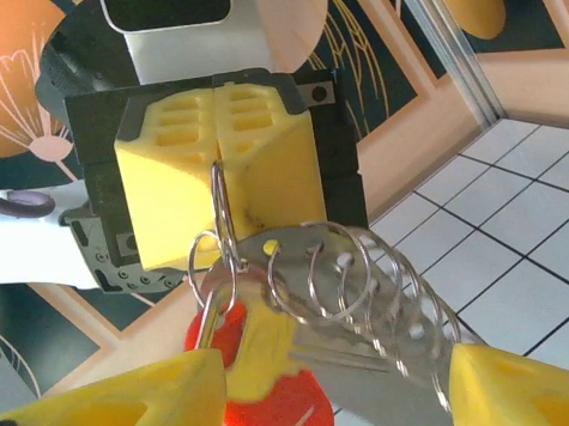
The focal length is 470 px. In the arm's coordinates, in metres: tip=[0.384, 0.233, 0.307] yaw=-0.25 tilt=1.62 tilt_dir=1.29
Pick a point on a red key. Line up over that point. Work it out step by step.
Red key: at (294, 413)
Going straight down, the gripper lands: below the image
Error right in the image ≈ -0.023 m
Error up in the image ≈ 0.015 m
Image right, in the arm's axes = (cos(yaw), sin(yaw)) = (cos(-0.25), sin(-0.25)) = (0.969, -0.247)
Image up, in the arm's axes = (-sin(yaw), cos(yaw)) = (0.247, 0.969)
Move = error right × image right + error up × image up = -0.023 × (0.969, -0.247) + 0.015 × (0.247, 0.969) = (-0.019, 0.020) m
Target = tip + move = (0.384, 0.233) + (-0.019, 0.020) = (0.365, 0.253) m
Distance to move = √((-0.019)² + 0.020²) = 0.028 m
Lined up already (within 0.02 m)? 0.028 ≥ 0.02, so no
